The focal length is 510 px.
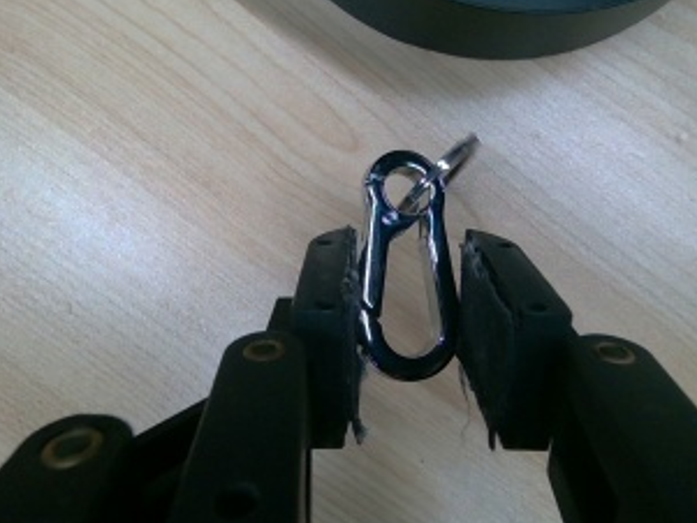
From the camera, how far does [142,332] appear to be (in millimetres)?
142

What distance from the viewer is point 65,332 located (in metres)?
0.142

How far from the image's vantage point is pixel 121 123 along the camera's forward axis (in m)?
0.140

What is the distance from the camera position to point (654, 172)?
0.450 feet

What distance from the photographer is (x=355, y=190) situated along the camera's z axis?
13.9 centimetres

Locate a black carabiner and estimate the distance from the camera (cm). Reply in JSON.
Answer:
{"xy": [404, 269], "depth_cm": 13.4}

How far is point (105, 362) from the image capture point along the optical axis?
142mm

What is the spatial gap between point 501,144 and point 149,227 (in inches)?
3.94

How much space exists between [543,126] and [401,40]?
0.150 ft

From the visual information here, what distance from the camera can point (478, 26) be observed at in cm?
11.6

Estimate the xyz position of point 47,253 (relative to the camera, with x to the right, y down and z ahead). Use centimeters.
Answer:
(-8.3, -0.2, 14.2)

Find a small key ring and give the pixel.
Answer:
(457,153)

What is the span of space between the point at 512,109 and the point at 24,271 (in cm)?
14.3

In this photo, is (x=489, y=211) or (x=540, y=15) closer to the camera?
(x=540, y=15)

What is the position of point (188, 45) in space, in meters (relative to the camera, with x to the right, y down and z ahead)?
(-0.044, -0.060, 0.139)

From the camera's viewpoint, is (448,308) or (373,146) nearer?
(448,308)

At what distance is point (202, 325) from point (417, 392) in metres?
0.063

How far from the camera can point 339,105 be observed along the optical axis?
138mm

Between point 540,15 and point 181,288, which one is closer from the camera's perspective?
point 540,15
